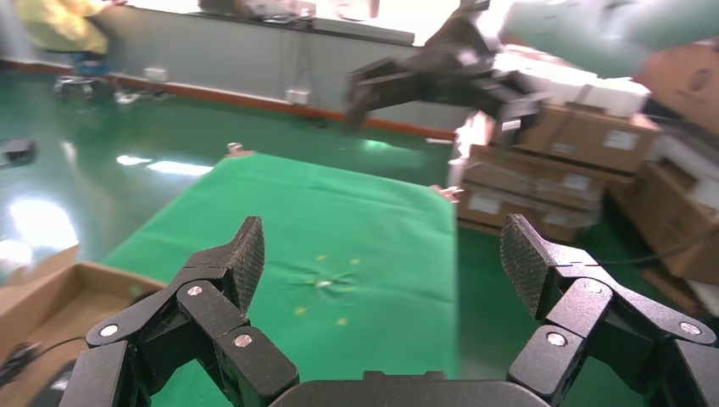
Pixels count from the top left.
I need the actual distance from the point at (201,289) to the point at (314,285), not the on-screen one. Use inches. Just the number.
20.6
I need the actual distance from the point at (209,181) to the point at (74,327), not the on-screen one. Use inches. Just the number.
16.4
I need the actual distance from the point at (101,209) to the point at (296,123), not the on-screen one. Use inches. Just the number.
62.2
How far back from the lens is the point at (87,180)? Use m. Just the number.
2.214
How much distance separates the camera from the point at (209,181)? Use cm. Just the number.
85.0
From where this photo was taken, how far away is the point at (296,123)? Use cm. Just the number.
310.7
